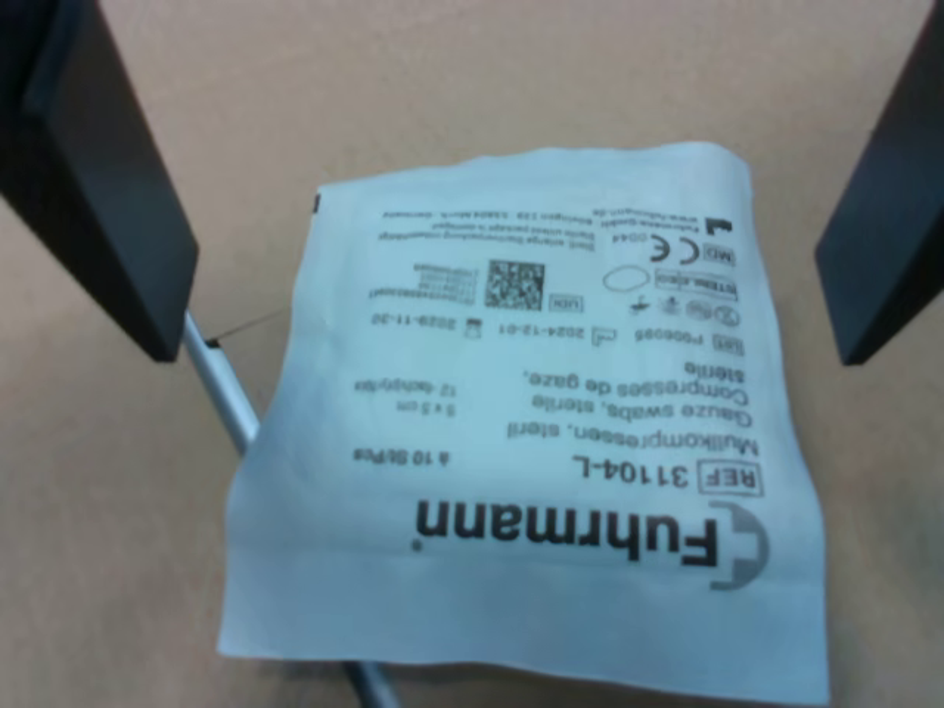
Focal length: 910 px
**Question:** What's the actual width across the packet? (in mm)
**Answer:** About 68 millimetres.

